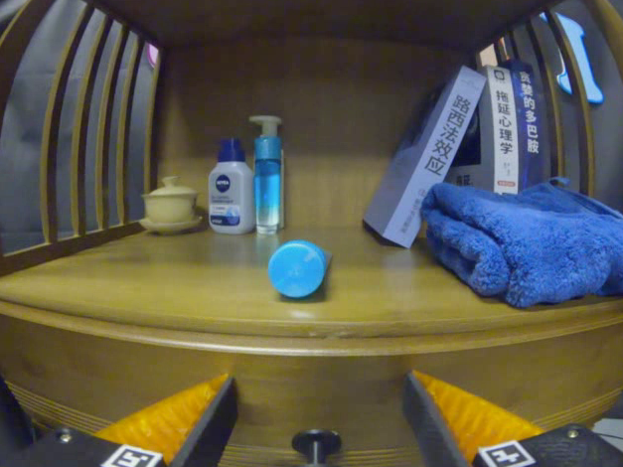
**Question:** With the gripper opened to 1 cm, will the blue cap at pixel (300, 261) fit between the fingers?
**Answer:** No

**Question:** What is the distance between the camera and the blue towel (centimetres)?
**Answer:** 15.1 cm

